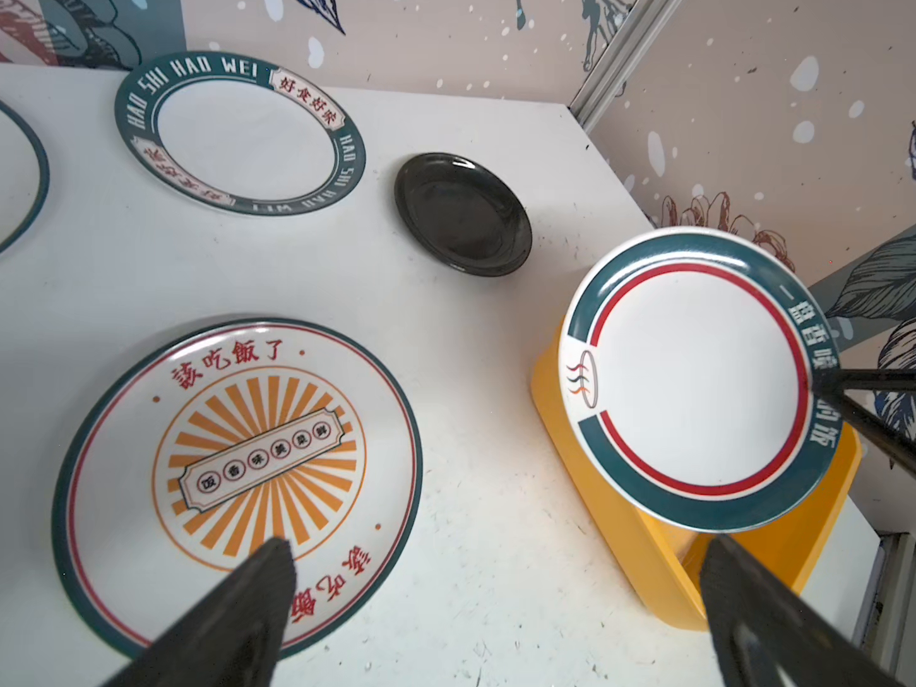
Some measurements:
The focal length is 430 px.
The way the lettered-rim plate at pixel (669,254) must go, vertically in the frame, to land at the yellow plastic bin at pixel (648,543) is down.
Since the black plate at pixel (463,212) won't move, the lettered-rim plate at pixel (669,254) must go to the left in the image to meet it.
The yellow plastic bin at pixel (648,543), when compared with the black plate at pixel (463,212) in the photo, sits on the right.
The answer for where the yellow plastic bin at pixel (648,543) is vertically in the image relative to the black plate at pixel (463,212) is down.
